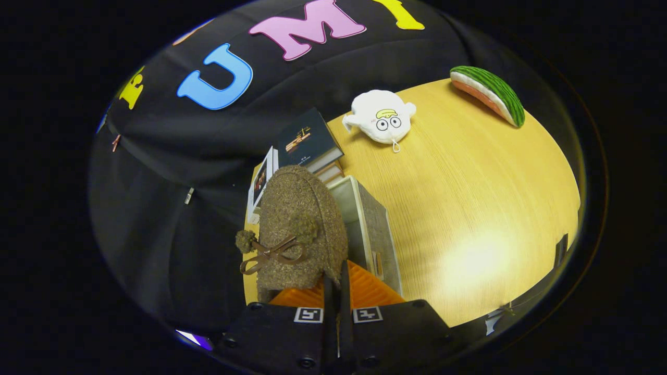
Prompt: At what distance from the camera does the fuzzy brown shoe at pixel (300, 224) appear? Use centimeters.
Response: 12.6 centimeters

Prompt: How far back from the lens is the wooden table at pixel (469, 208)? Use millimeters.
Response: 269 millimeters

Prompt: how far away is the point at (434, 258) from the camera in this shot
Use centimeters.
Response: 27.1 centimeters

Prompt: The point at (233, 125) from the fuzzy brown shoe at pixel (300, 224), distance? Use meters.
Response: 0.781 meters

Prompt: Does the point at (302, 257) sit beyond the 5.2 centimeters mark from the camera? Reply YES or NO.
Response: YES

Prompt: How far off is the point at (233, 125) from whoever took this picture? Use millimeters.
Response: 625 millimeters

